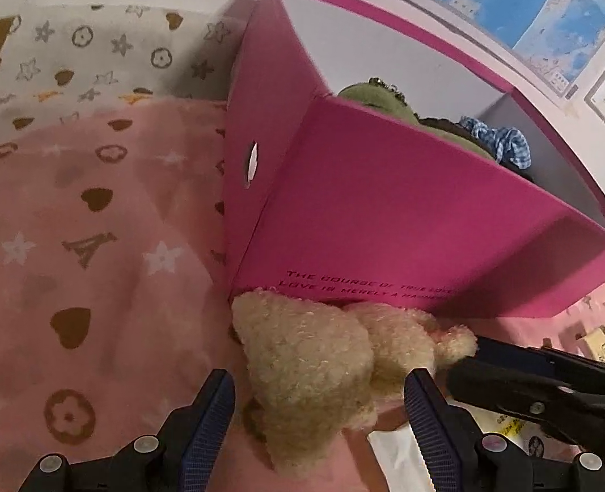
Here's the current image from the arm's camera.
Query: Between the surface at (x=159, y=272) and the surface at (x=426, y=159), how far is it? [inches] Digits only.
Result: 4.7
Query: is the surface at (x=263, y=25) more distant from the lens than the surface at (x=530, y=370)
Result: yes
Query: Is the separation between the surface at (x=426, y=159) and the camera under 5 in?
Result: yes
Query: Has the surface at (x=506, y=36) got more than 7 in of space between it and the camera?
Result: yes
